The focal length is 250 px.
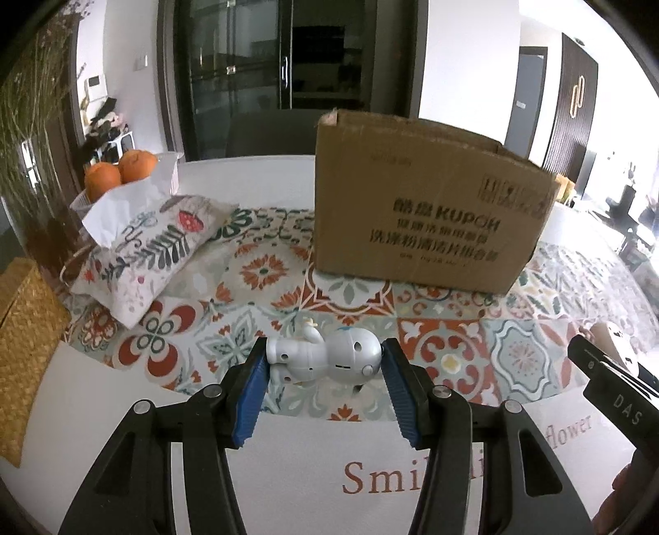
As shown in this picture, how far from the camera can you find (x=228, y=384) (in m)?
0.08

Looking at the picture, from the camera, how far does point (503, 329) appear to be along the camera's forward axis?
21.7 centimetres

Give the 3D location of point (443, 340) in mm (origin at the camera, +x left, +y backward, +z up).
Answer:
(-108, -211, -56)

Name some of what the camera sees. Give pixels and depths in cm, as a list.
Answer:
- patterned tablecloth (263, 268): 27.6 cm
- cardboard box (428, 205): 19.2 cm

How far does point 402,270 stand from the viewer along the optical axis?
0.25 meters

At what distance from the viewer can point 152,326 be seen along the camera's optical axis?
20.9 centimetres

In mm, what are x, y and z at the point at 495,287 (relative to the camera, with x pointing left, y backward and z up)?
(-189, -239, -8)

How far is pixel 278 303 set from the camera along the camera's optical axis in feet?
0.79

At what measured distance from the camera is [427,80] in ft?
3.13

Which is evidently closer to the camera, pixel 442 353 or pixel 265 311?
pixel 442 353

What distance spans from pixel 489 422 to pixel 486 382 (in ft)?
0.51

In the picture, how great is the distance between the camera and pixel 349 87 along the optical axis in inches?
48.25

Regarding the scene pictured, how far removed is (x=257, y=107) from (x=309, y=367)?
161.8 cm

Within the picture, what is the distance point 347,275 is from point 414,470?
0.20 m

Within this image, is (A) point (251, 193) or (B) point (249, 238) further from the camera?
(A) point (251, 193)

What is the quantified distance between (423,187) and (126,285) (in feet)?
0.91

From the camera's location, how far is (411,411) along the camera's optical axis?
69 mm

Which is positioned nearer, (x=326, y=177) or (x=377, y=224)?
(x=326, y=177)
